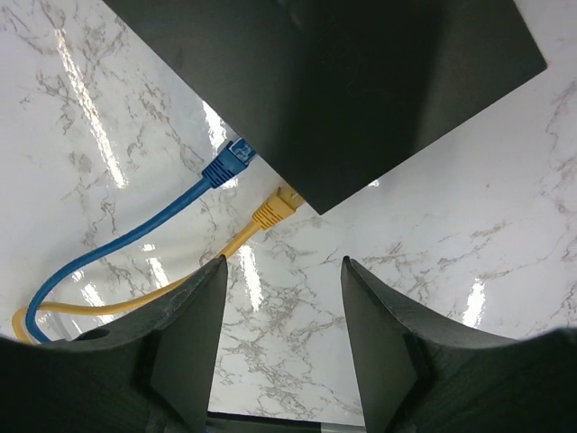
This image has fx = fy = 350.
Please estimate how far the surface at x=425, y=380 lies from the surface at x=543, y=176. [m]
approx. 0.150 m
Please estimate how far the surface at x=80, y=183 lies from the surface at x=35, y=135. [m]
approx. 0.033 m
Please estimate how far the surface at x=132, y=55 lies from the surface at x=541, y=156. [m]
approx. 0.190 m
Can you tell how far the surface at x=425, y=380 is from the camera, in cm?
approx. 6.0 cm
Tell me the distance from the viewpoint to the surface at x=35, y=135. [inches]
approx. 7.4 in
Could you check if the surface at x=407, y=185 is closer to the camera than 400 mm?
yes
